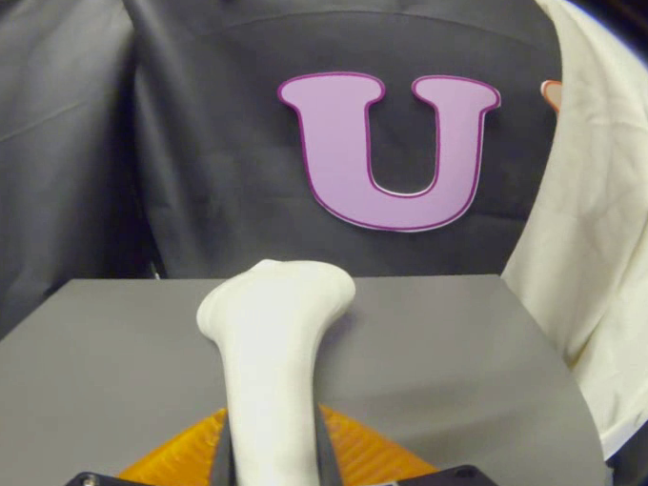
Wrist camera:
[request] Could you estimate how far the spot at pixel <167, 200> is from the camera?
[reply] 44.8 cm.
[request] Could you estimate how far the spot at pixel <111, 341> is from the camera?
[reply] 21.5 cm.
[request] Depth of the spot at pixel <481, 319> from the viewer?
[reply] 24.1 cm.
[request] How far off is the spot at pixel <320, 394> from whoever took this picture?
[reply] 17.3 cm.
